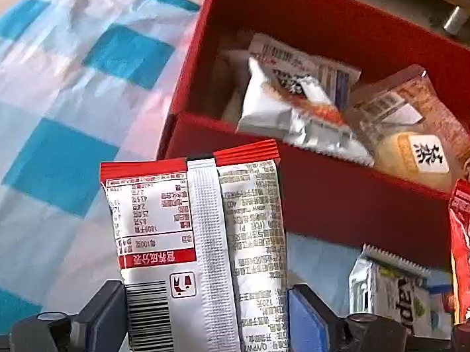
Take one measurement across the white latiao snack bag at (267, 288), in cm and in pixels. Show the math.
Real size ≈ 1.6 cm
Edge pixels: (235, 292), (287, 286)
Apparent size = sqrt((287 - 235)^2 + (292 - 286)^2) = 52 px
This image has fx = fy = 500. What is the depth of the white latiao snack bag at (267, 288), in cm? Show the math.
Distance from the camera = focal length * real size / apparent size = 500 * 1.6 / 52 = 15.4 cm
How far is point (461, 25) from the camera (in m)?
0.931
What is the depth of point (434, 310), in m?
0.288
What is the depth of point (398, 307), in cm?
26.4
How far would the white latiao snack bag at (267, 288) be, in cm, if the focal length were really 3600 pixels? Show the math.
Distance from the camera = focal length * real size / apparent size = 3600 * 1.6 / 52 = 110.8 cm
